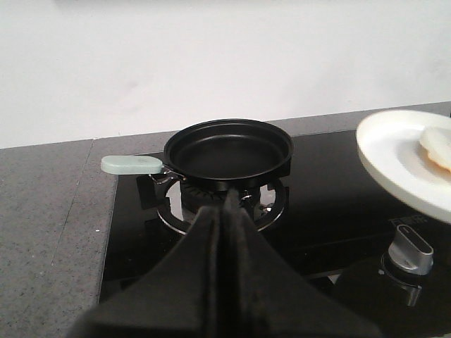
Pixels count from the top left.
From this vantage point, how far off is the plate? ~364 mm
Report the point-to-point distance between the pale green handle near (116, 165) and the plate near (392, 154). ~286 mm
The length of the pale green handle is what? ~65 mm
